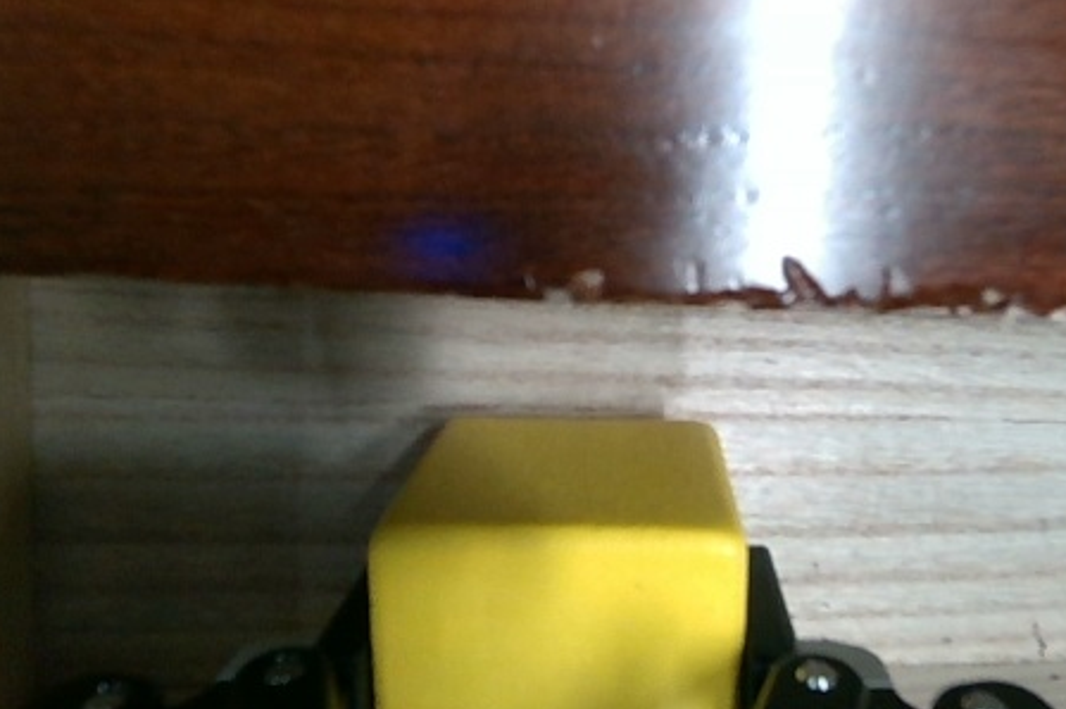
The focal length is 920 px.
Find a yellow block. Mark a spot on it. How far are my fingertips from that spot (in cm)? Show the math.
Where the fingertips would meet: at (580, 595), depth: about 16.4 cm
Yellow block: at (557, 560), depth: about 12.8 cm
Forward = object depth - fingertip depth = 12.8 - 16.4 = -3.6 cm
Right of the fingertips: about -0.1 cm
Down from the fingertips: about -1.8 cm
Straight-line distance = sqrt(forward^2 + right^2 + down^2) = sqrt((-3.6)^2 + (-0.1)^2 + (-1.8)^2) = 4.0 cm
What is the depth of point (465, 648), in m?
0.128
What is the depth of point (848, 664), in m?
0.116
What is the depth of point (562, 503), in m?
0.137
